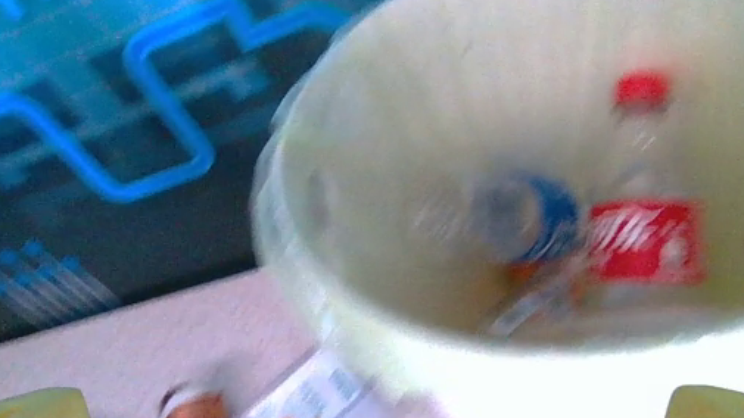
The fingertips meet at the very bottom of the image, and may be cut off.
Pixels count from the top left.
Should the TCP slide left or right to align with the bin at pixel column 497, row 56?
right
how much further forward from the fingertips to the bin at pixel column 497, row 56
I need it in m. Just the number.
0.306
